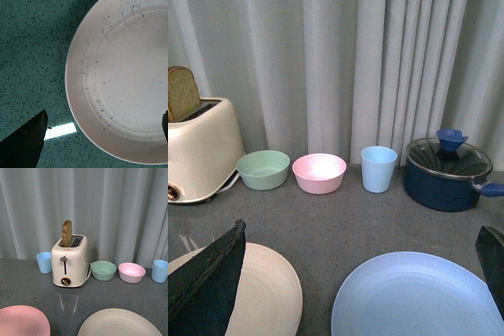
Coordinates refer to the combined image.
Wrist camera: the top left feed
Is the pink plate near (141, 80) more distant from the camera than 8.9 centimetres? Write 1 for yes and 0 for no. 1
Is point (15, 23) more distant from the camera than 31 centimetres? Write 1 for yes and 0 for no. 0
Is point (166, 31) more distant from the camera than 8 centimetres? Write 1 for yes and 0 for no. 1
Is point (130, 81) more distant from the camera than 27 centimetres? Write 1 for yes and 0 for no. 0
Is point (16, 11) more distant from the camera than 30 centimetres? Write 1 for yes and 0 for no. 0
Is point (119, 152) more distant from the camera than 10 centimetres? Write 1 for yes and 0 for no. 1
